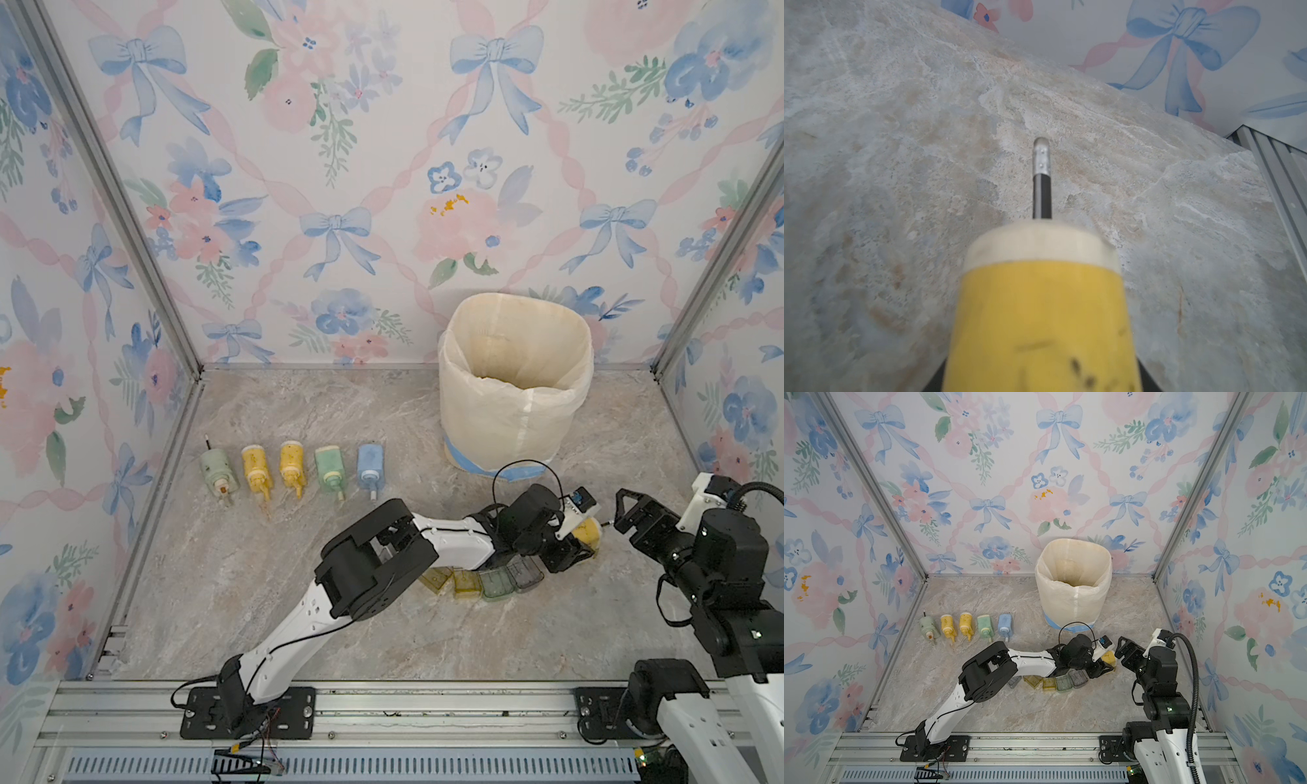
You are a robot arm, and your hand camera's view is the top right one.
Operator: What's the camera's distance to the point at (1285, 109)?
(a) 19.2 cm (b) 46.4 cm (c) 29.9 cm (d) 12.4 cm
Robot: c
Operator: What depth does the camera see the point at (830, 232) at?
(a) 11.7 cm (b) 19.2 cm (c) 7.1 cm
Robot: a
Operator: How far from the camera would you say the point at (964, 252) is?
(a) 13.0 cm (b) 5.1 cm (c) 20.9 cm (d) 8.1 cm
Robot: a
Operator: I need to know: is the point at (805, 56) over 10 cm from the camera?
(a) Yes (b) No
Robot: a
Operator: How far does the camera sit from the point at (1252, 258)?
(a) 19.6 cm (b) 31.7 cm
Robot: a
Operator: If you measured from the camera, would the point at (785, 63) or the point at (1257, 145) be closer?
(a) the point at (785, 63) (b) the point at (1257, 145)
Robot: a
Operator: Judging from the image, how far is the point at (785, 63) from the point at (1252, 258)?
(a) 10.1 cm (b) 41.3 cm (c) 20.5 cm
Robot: b
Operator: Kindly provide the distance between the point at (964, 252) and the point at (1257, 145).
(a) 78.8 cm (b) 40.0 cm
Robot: b
